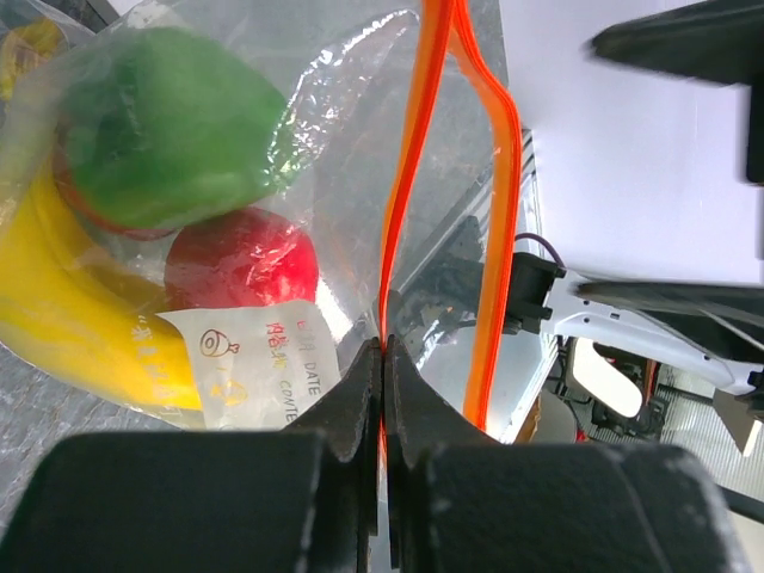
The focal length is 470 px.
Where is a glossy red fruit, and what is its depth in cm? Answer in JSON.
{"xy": [247, 257], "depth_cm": 22.6}
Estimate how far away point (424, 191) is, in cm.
53.9
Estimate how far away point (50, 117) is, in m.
0.218
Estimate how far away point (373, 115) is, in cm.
44.3
